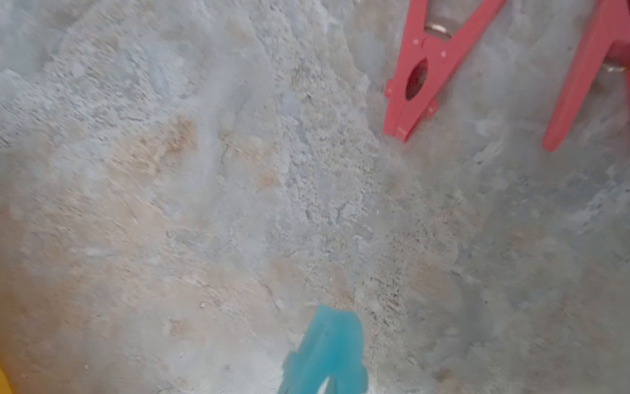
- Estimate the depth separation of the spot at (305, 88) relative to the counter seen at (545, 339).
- It's 2.2 centimetres deeper.
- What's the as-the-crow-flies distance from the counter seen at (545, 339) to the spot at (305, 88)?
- roughly 10.8 centimetres
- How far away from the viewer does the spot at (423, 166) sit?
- The camera is 13.9 centimetres from the spot at (423, 166).
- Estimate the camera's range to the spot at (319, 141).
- About 14.7 centimetres.
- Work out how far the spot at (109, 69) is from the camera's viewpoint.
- The depth is 16.7 centimetres.
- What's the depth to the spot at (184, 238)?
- It's about 15.7 centimetres away.
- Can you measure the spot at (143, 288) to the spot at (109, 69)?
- Roughly 7.5 centimetres.
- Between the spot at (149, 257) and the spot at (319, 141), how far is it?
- Close to 7.3 centimetres.
